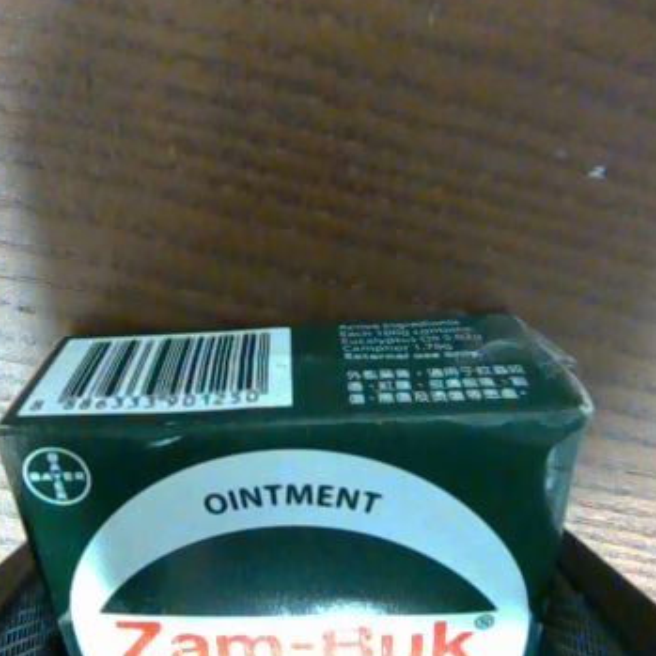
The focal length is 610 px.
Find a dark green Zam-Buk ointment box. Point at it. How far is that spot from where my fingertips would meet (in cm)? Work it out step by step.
Where the fingertips would meet: at (272, 544), depth ≈ 9.5 cm
Dark green Zam-Buk ointment box: at (290, 485), depth ≈ 6.3 cm
Ahead = object depth - fingertip depth = 6.3 - 9.5 = -3.2 cm
Right of the fingertips ≈ 0.2 cm
Down from the fingertips ≈ -1.7 cm
Total distance = sqrt(ahead^2 + right^2 + down^2) = sqrt((-3.2)^2 + 0.2^2 + (-1.7)^2) = 3.6 cm
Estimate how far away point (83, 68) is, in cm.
7.2
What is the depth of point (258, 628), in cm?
6.9
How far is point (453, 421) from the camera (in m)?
0.061
